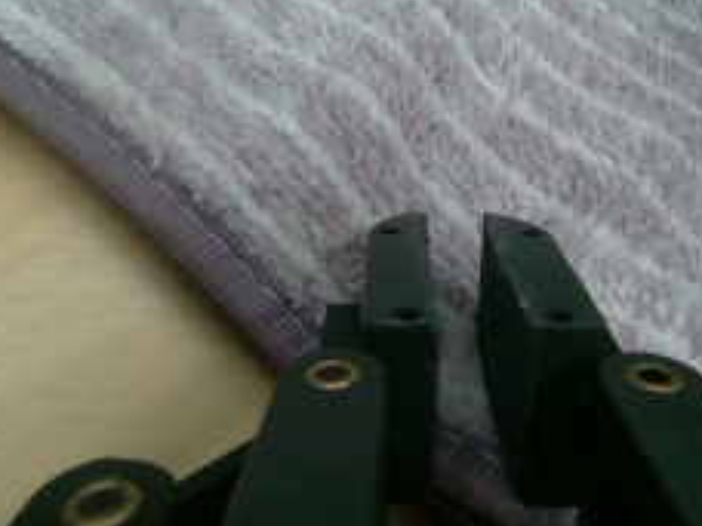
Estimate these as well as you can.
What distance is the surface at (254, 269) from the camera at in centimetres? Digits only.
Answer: 9.4
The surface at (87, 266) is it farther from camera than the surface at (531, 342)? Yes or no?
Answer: Yes
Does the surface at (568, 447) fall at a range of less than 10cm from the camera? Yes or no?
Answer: Yes
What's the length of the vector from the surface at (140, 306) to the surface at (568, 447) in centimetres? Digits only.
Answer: 6.3
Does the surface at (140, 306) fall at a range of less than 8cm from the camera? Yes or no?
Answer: No
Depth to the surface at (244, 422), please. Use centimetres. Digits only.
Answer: 9.4
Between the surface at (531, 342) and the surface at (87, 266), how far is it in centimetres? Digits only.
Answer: 7.1
